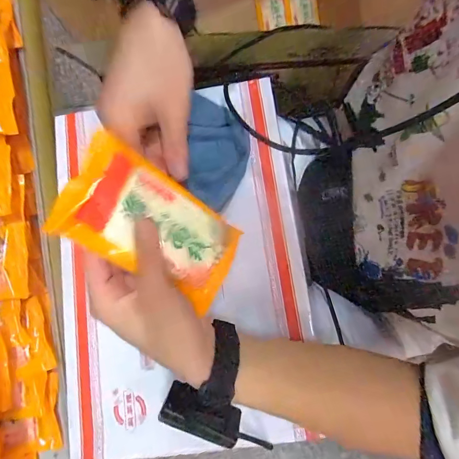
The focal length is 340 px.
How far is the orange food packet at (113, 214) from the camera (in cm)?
27.1
